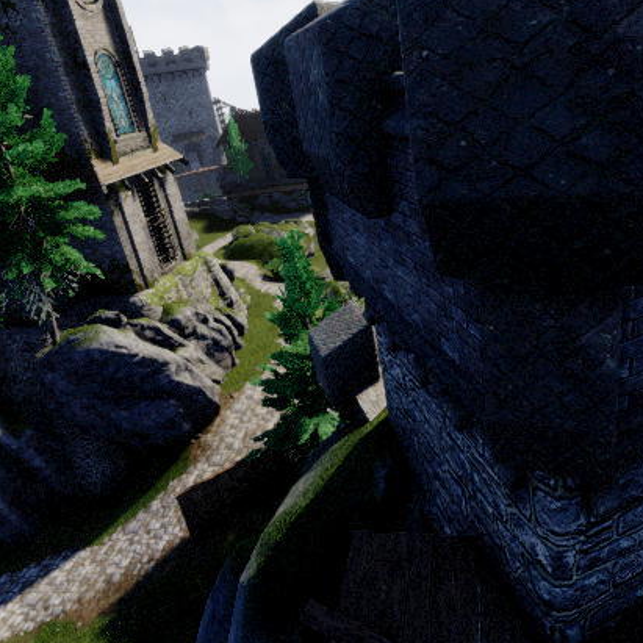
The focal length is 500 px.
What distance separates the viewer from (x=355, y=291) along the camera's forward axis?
8.05m

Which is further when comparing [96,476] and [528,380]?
[96,476]

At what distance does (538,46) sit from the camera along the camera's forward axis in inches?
85.3

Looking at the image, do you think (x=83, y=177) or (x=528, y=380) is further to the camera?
(x=83, y=177)

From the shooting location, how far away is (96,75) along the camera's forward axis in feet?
74.4

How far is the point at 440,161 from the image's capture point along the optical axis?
2679 millimetres

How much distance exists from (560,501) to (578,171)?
3334 mm

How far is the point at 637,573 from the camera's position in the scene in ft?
17.3

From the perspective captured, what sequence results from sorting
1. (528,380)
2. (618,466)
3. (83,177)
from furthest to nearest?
(83,177) → (618,466) → (528,380)

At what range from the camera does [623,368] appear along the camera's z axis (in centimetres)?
333

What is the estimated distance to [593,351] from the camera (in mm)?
3130

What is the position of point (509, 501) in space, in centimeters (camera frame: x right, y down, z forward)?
(202, 190, 539)

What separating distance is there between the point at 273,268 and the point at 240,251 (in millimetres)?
5071

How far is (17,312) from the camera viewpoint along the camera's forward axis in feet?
80.8

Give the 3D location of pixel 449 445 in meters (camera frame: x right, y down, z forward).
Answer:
(1.73, 1.62, 6.74)

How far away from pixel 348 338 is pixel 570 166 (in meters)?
8.57

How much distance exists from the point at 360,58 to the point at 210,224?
56.1m

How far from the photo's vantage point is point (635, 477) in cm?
463

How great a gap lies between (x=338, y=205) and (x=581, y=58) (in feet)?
16.3

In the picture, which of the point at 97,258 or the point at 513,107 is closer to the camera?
the point at 513,107

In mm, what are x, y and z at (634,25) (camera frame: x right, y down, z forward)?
(1371, -1297, 1944)

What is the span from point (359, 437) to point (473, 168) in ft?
25.6

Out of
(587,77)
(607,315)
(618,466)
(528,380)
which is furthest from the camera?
(618,466)
